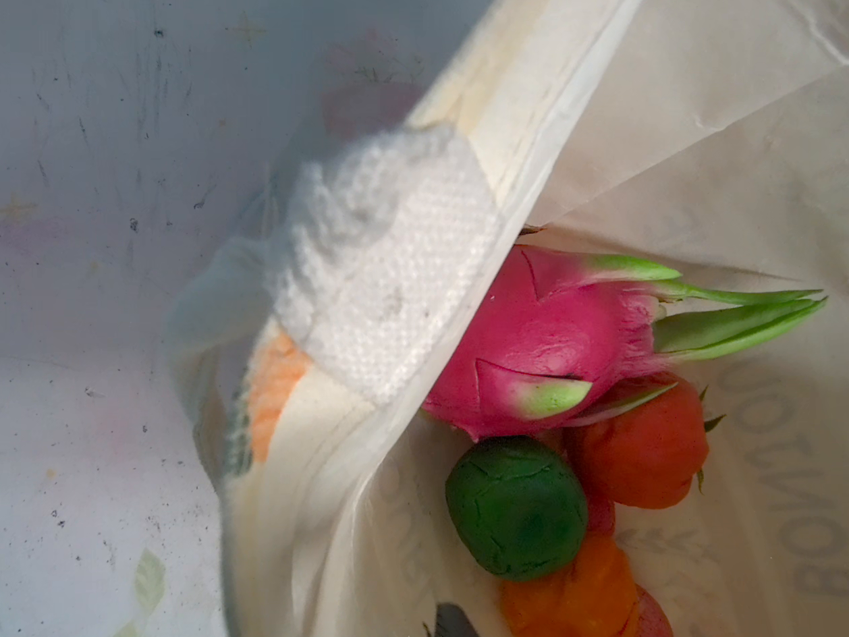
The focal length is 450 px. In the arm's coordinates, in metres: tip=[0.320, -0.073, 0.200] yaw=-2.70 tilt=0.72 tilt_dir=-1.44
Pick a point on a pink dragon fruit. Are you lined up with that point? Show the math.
Pink dragon fruit: at (568, 331)
Going straight down, the gripper lands at: (274, 523)
Error right in the image ≈ 0.091 m
Error up in the image ≈ 0.075 m
Image right, in the arm's axes = (cos(yaw), sin(yaw)) = (cos(-2.70), sin(-2.70)) = (-0.904, -0.427)
Image up, in the arm's axes = (-sin(yaw), cos(yaw)) = (0.427, -0.904)
Move = error right × image right + error up × image up = 0.091 × (-0.904, -0.427) + 0.075 × (0.427, -0.904) = (-0.050, -0.107) m
New position = tip + move = (0.320, -0.073) + (-0.050, -0.107) = (0.270, -0.180) m
Length of the move = √((-0.050)² + (-0.107)²) = 0.118 m
Lined up (within 0.02 m)? 0.118 ≥ 0.02, so no
